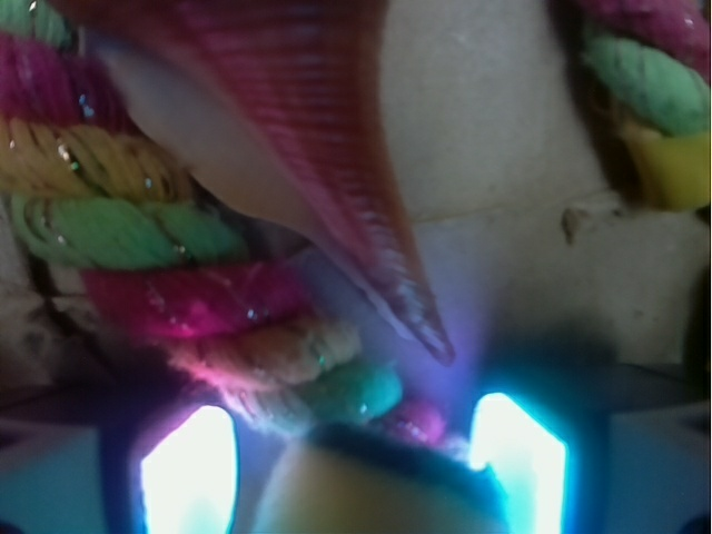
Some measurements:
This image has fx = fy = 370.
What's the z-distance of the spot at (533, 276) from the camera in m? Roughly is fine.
0.06
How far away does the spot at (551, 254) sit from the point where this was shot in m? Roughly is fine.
0.06
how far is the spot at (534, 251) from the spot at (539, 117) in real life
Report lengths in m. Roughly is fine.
0.02
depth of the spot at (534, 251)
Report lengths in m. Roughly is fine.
0.06
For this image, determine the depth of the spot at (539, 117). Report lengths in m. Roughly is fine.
0.06
